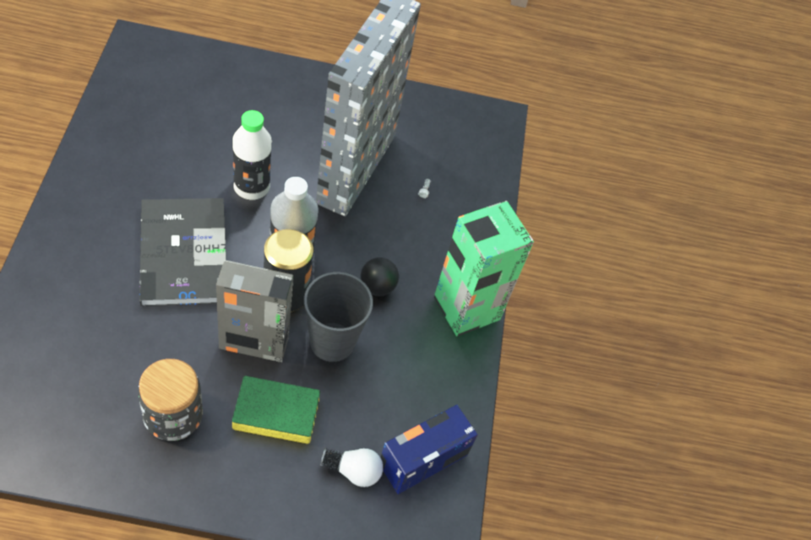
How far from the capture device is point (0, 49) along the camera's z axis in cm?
261.6

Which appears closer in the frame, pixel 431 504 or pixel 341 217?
pixel 431 504

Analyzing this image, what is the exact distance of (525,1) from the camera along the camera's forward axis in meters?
2.966

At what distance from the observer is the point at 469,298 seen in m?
1.344

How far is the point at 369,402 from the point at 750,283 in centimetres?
151.7

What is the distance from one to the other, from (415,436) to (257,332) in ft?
0.831

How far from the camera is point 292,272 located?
132.0 centimetres

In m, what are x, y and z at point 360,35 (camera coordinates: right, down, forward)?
(-0.062, -0.319, 1.333)

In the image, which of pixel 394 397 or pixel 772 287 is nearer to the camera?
pixel 394 397

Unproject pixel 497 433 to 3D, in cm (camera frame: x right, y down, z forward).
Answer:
(20.6, 36.8, 220.2)

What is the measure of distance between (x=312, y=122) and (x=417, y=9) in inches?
12.36

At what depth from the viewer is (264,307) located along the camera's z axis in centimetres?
125.1

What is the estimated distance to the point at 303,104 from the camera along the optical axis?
5.358 feet

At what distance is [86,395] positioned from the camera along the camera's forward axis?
4.271 feet

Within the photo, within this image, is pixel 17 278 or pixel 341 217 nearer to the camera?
pixel 17 278

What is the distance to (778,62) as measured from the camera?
3.014 meters

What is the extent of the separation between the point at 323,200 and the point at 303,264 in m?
0.215
